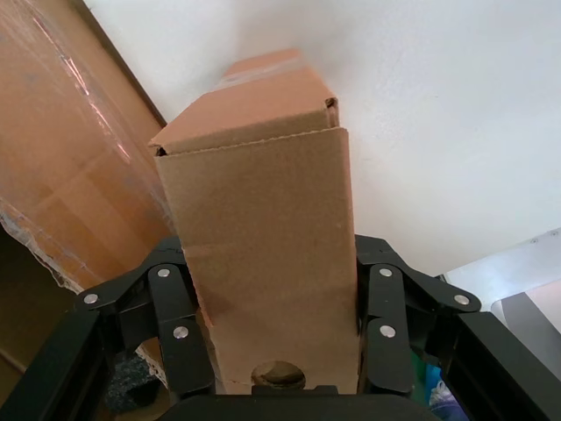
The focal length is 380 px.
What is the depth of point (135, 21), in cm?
29.5
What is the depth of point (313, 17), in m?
0.29
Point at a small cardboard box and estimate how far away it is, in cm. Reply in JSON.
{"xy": [251, 149], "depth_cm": 10.0}
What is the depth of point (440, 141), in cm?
34.4
